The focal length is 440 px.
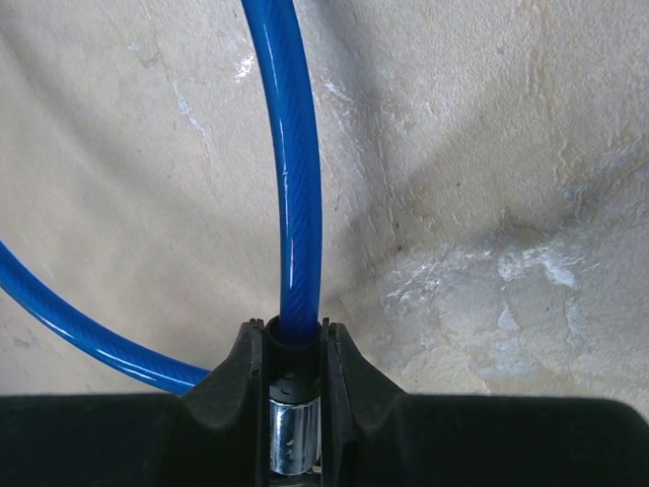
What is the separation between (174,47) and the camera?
0.152m

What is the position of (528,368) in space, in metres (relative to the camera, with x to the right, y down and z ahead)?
(0.072, 0.044, 0.156)

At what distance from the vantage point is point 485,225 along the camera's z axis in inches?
5.34

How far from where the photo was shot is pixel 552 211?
12.5 cm

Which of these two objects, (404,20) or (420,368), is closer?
(404,20)

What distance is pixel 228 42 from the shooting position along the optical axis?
0.465 ft

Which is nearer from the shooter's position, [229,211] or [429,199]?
[429,199]

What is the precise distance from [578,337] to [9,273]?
8.29 inches

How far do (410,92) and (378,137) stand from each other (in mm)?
17

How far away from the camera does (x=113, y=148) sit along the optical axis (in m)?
0.195

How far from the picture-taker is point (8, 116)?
220 millimetres

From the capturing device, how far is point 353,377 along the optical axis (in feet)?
0.332

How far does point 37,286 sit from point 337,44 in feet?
0.486

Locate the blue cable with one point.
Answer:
[293, 184]

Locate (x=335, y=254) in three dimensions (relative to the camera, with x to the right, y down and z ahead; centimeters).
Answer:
(0.4, 0.4, 16.9)

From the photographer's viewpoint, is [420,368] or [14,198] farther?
[14,198]

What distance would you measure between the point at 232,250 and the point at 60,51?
0.360 feet

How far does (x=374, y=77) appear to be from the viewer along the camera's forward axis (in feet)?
0.416
